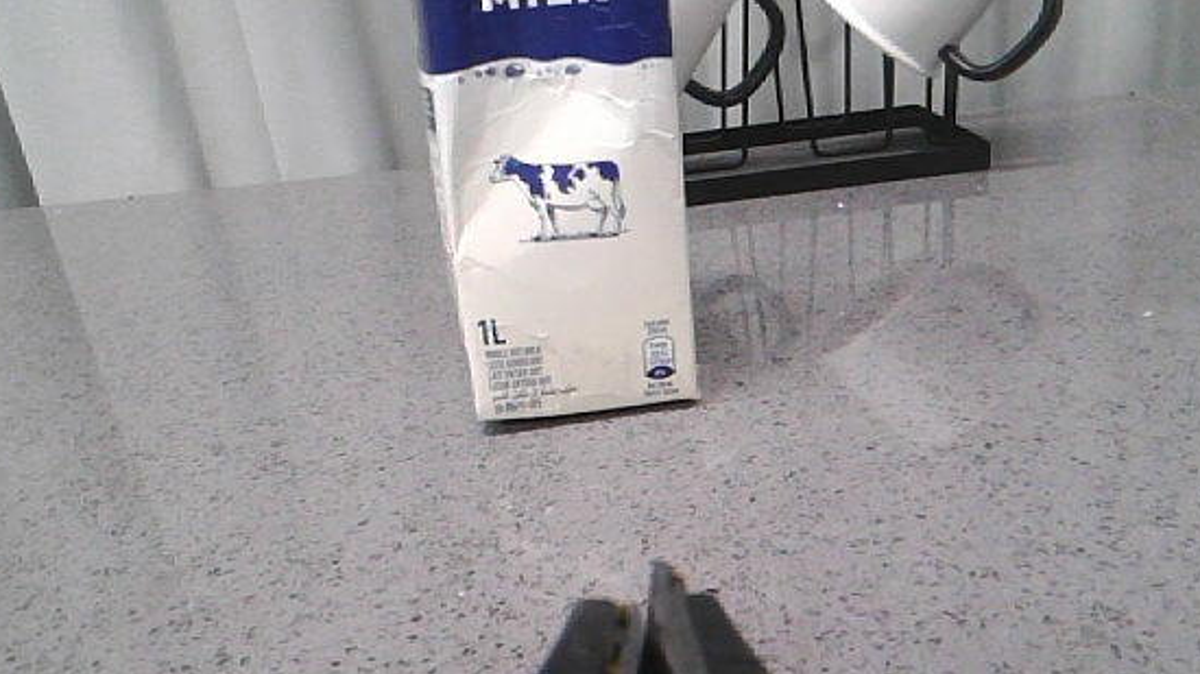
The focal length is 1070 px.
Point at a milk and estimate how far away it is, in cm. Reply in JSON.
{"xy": [546, 77], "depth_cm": 30.7}
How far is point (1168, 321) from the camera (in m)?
0.381
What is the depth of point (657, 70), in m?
0.307
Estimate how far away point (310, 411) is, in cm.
38.5
